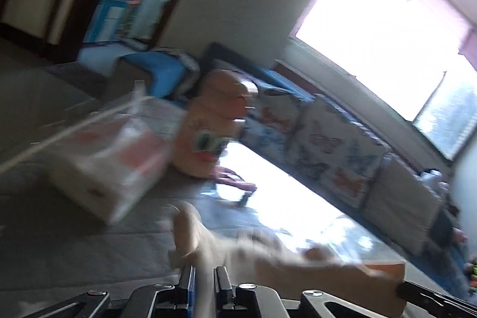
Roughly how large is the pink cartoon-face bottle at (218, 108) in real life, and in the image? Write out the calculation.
Actual span ≈ 15.7 cm
Edge pixels: (188, 174), (236, 72)
Span in the image = √((236 − 188)² + (174 − 72)²) = 113 px
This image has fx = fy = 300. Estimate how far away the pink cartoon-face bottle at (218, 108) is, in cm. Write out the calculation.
Depth = focal length × actual span / span in the image = 300 × 15.7 / 113 = 41.7 cm
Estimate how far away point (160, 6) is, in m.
3.366
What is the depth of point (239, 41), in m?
1.803
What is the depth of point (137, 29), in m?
3.507
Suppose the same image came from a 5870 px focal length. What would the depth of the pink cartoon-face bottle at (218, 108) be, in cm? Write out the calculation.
Depth = focal length × actual span / span in the image = 5870 × 15.7 / 113 = 815.6 cm
